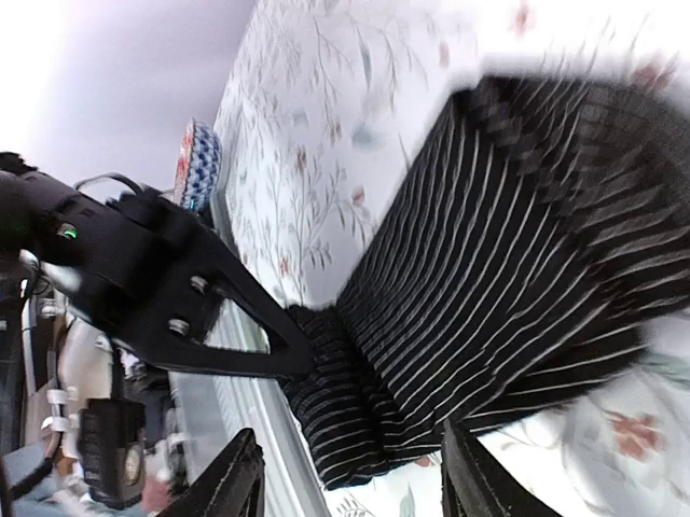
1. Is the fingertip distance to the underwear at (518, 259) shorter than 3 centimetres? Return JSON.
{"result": false}
